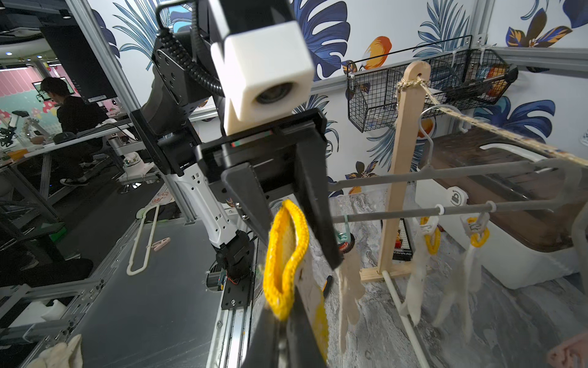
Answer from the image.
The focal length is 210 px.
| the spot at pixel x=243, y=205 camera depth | 14.5 cm. |
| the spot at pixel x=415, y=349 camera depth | 40.1 cm. |
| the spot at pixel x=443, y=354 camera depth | 39.0 cm. |
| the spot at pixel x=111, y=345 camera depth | 51.0 cm. |
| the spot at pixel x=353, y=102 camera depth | 66.1 cm. |
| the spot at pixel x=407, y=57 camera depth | 60.7 cm. |
